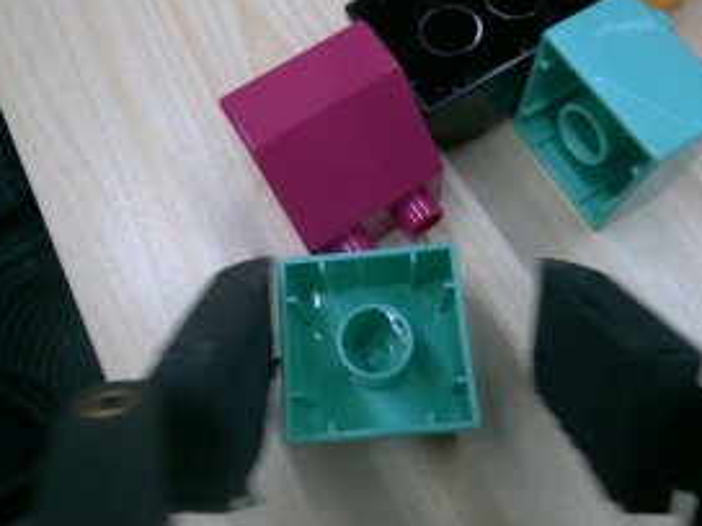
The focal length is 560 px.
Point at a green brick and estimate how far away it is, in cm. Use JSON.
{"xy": [380, 344], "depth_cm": 10.4}
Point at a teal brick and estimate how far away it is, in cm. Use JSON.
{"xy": [623, 101], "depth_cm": 9.6}
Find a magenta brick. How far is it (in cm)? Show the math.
Pixel: (334, 135)
Edges: (295, 58), (391, 229)
Apparent span = √((391 − 295)² + (229 − 58)²) = 196 px
Physical span ≈ 3.9 cm
Depth = focal length × physical span / apparent span = 560 × 3.9 / 196 = 11.1 cm
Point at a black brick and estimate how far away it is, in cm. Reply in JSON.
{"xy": [468, 32], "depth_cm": 11.6}
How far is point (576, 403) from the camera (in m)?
0.076
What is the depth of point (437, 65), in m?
0.113
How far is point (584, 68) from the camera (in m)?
0.098
